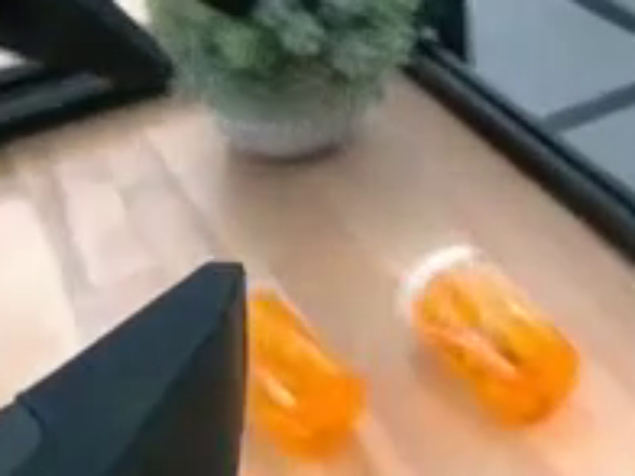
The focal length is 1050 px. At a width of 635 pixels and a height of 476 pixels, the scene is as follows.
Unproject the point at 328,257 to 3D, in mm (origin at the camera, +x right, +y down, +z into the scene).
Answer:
(6, 8, 525)

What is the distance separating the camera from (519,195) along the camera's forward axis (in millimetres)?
545

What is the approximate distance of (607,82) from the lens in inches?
90.41

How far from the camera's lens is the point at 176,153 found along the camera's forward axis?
0.618 metres

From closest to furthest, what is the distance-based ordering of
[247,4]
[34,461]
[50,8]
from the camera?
[34,461] → [50,8] → [247,4]

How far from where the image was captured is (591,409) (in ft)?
1.408

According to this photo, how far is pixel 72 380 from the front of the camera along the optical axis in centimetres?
7.9

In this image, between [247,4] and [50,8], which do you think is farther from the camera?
[247,4]

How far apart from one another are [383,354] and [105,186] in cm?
21.4

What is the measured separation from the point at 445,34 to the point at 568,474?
1.113ft

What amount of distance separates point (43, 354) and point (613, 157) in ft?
5.689

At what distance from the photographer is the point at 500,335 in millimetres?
418

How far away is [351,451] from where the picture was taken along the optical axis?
1.398ft

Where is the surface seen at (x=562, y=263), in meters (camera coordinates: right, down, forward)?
(0.117, 0.012, 0.500)

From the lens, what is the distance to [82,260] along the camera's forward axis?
1.790 ft

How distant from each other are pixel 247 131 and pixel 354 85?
6.9cm

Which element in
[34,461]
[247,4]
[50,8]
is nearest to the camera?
[34,461]

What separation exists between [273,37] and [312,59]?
2.2cm

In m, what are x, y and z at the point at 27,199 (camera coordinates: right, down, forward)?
(-0.161, -0.023, 0.595)

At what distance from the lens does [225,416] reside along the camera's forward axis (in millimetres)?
94

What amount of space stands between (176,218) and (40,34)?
0.246 meters
